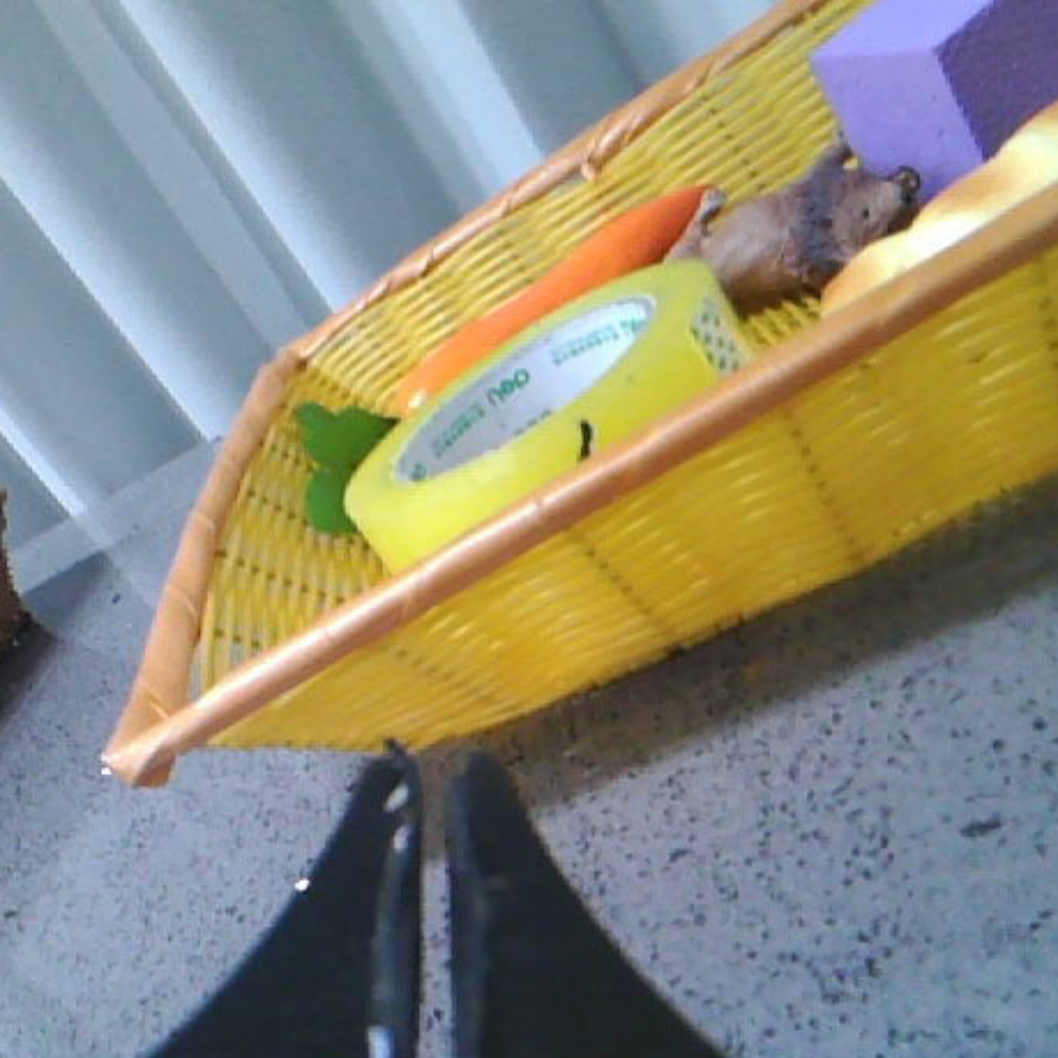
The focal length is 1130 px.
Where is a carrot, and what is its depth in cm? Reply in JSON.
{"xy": [558, 277], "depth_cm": 41.4}
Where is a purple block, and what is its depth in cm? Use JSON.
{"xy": [962, 70], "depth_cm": 30.9}
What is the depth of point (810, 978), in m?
0.183
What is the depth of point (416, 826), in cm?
9.5
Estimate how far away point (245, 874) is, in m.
0.301
